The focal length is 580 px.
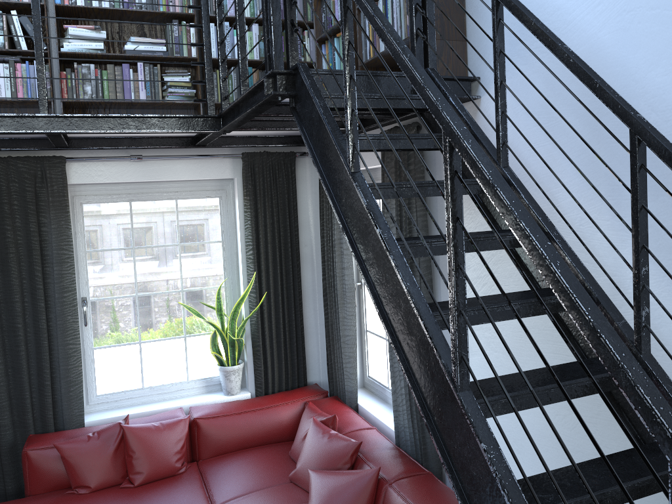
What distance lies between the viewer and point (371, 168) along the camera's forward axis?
13.0 ft

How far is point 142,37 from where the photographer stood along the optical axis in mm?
3765

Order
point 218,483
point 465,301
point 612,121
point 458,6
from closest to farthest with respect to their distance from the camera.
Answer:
1. point 465,301
2. point 612,121
3. point 458,6
4. point 218,483

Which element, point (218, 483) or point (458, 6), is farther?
point (218, 483)

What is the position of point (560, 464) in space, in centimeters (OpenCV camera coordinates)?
(87, 91, 225)

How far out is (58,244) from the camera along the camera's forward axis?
3.75m

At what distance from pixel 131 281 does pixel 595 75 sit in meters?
3.46

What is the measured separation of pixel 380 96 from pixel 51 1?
2.74 meters

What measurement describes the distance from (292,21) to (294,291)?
2469 millimetres

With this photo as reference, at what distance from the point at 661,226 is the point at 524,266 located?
1.76ft

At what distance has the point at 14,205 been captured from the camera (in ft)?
12.0

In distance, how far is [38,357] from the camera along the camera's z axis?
3.72 m

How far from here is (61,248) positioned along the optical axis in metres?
3.76

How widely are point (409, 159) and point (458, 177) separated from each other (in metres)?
1.73

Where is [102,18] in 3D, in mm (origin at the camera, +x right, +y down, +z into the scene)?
(-1540, -1386, 3839)

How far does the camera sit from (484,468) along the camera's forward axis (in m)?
1.25

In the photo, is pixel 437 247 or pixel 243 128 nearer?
pixel 437 247

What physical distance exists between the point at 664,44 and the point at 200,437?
11.3 feet

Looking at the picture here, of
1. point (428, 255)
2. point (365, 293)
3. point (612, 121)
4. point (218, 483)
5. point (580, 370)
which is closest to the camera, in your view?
point (580, 370)

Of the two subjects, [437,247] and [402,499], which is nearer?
[437,247]

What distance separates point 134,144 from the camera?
396 centimetres

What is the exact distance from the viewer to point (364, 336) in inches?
166

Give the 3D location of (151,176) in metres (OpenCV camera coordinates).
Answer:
(-1.29, -0.37, 4.06)
